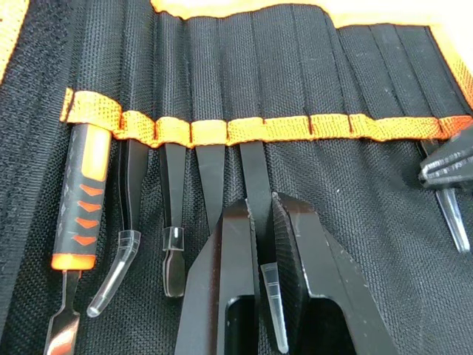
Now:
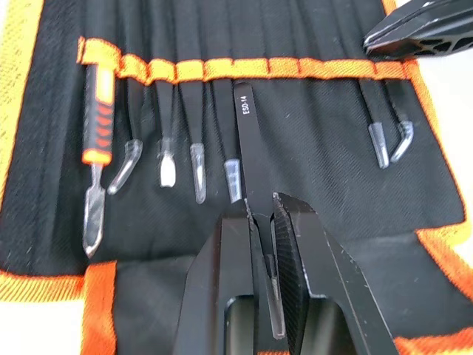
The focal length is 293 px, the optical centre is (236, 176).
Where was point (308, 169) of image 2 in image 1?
[370, 268]
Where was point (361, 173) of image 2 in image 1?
[441, 272]
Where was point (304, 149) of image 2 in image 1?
[362, 238]
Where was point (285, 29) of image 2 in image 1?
[328, 79]
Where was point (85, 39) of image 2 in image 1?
[73, 91]
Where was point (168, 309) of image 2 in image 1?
out of view
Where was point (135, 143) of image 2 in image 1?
[131, 235]
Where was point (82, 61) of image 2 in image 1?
[67, 121]
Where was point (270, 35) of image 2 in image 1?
[310, 86]
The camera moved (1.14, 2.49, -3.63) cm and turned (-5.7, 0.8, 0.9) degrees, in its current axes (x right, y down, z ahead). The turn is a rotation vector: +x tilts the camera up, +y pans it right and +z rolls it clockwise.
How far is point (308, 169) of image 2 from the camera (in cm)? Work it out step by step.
Same point in image 1: (370, 268)
Lens distortion: small
With the camera's turn undone = (370, 268) rotated by (5.7, -0.8, -0.9) degrees = (363, 234)
Parallax in y = 234 − 169 = 65 px
Pixels from centre = 234 − 176 = 58 px
Depth = (focal length × move down − pixels from centre × move ahead) ÷ parallax = (293 × 2.49 − 58 × (-3.63)) ÷ 65 = (729.57 − (-210.54)) ÷ 65 = 940.11 ÷ 65 = 14.5 cm
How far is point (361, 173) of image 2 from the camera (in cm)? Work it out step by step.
Same point in image 1: (441, 272)
Lens distortion: small
With the camera's turn undone = (441, 272) rotated by (5.7, -0.8, -0.9) degrees = (431, 237)
Parallax in x = 431 − 361 = 70 px
Pixels from centre = 431 − 236 = 195 px
Depth = (focal length × move right − pixels from centre × move ahead) ÷ parallax = (293 × 1.14 − 195 × (-3.63)) ÷ 70 = (334.02 − (-707.85)) ÷ 70 = 1041.87 ÷ 70 = 14.9 cm
